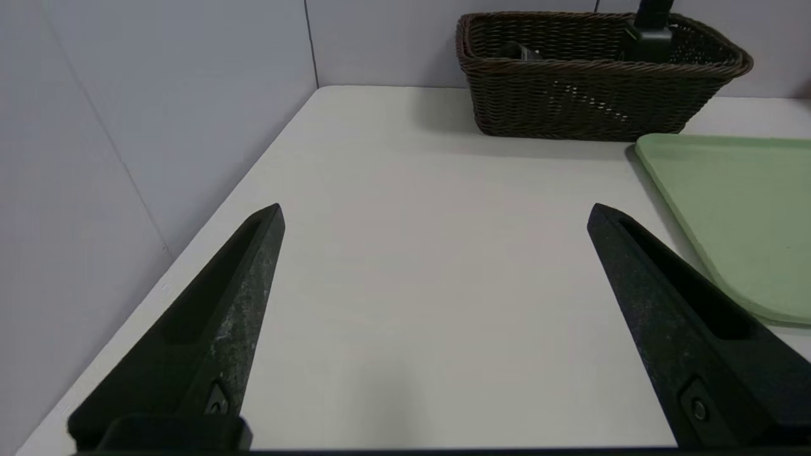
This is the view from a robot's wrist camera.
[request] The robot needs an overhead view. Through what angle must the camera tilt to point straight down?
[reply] About 51°.
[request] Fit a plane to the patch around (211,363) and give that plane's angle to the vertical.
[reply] About 1°.
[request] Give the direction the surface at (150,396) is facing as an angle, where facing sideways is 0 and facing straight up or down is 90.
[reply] About 86°.
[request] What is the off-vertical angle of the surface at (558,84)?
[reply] About 22°.
